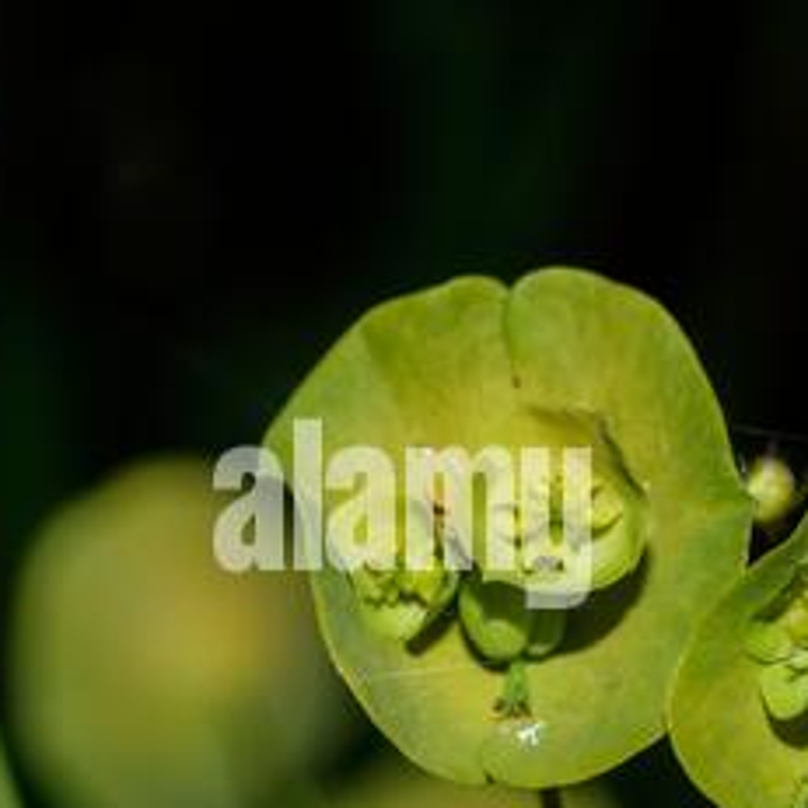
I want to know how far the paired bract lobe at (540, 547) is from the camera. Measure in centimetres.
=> 11.8 cm.
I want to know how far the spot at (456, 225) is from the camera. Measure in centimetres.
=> 18.6 cm.
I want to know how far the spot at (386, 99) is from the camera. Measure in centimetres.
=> 19.7 cm.
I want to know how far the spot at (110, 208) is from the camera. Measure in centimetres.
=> 17.7 cm.
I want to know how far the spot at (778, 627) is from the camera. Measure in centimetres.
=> 11.8 cm.
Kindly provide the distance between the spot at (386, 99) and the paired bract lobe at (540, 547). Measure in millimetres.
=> 82 mm
